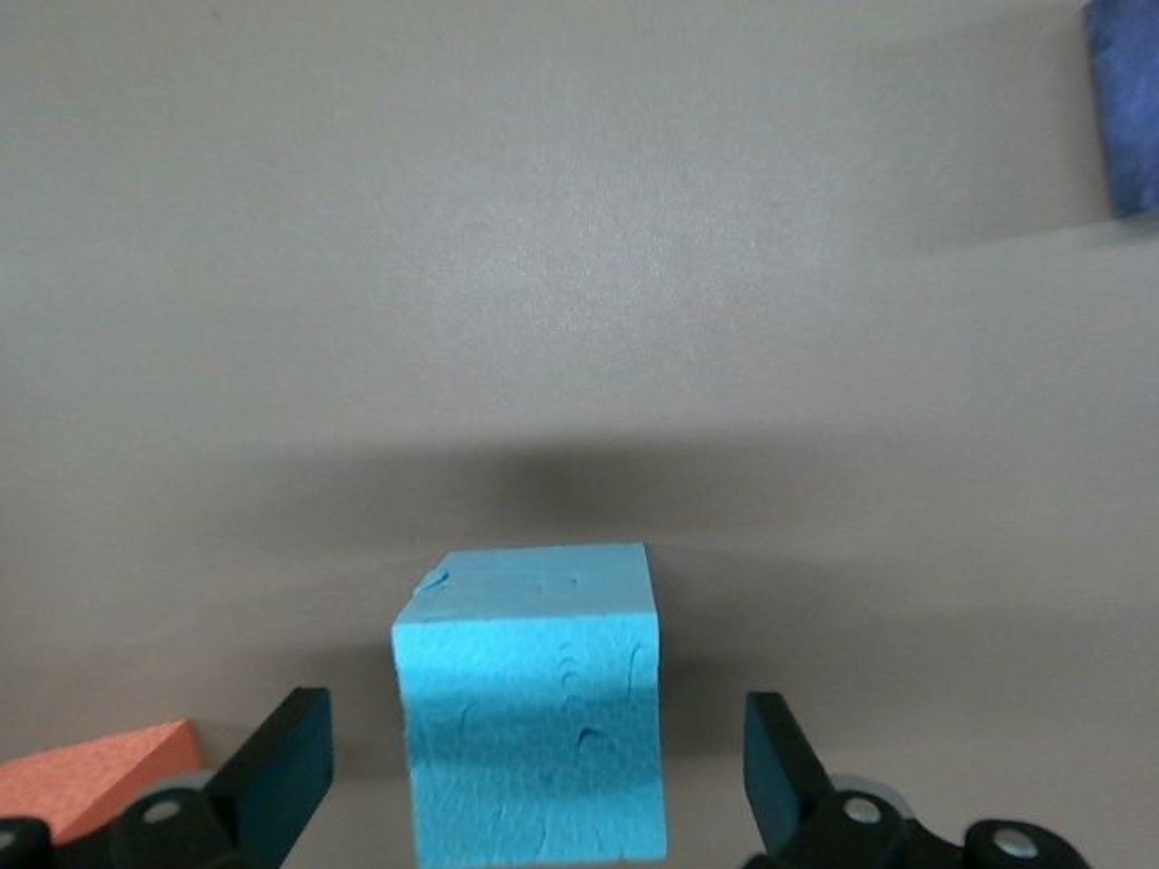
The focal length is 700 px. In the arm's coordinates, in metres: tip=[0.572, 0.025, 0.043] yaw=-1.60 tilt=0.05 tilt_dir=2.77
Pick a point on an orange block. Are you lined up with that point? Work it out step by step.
Orange block: at (78, 786)
Going straight down, the gripper lands at: (541, 707)
Error right in the picture: about -0.128 m
Error up in the picture: about -0.032 m
Picture right, in the arm's axes = (cos(yaw), sin(yaw)) = (cos(-1.60), sin(-1.60)) = (-0.029, -1.000)
Picture up, in the arm's axes = (-sin(yaw), cos(yaw)) = (1.000, -0.029)
Move = error right * picture right + error up * picture up = -0.128 * (-0.029, -1.000) + (-0.032) * (1.000, -0.029) = (-0.028, 0.129) m
Goal = tip + move = (0.572, 0.025) + (-0.028, 0.129) = (0.544, 0.154) m
Distance to move = sqrt((-0.028)^2 + 0.129^2) = 0.132 m
Lined up (within 0.02 m)? 0.132 >= 0.02, so no
